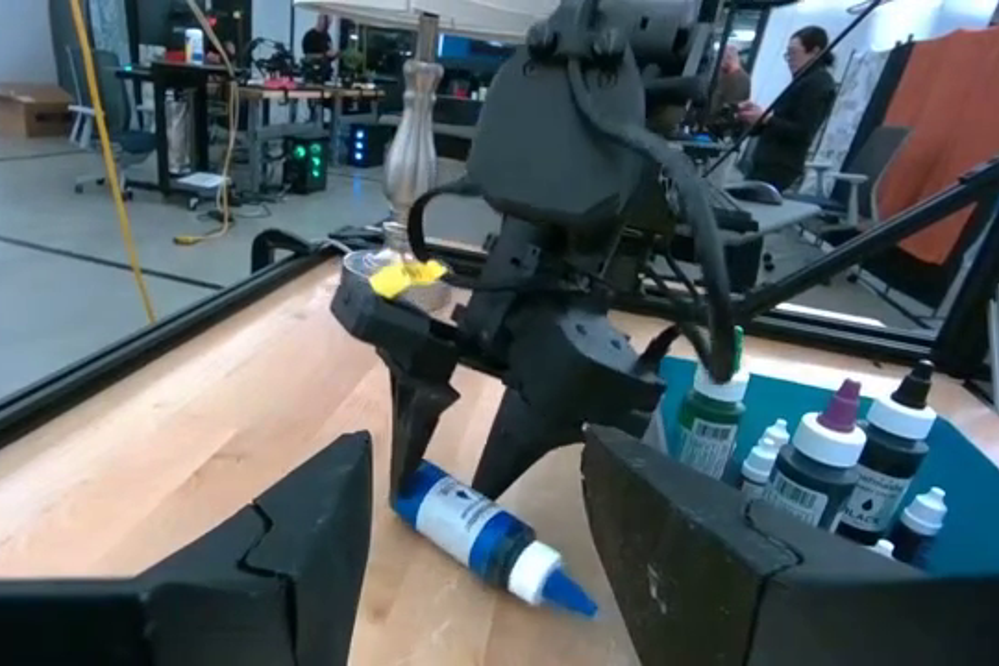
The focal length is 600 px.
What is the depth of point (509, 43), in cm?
49.6
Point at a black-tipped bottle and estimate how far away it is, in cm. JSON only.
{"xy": [900, 422], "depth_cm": 30.9}
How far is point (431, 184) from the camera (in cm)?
61.1
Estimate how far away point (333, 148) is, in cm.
501.9
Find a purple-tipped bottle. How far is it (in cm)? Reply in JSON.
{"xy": [813, 478], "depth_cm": 28.7}
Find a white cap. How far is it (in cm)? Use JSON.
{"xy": [924, 515], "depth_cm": 32.7}
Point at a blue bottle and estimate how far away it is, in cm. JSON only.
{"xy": [489, 539], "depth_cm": 28.6}
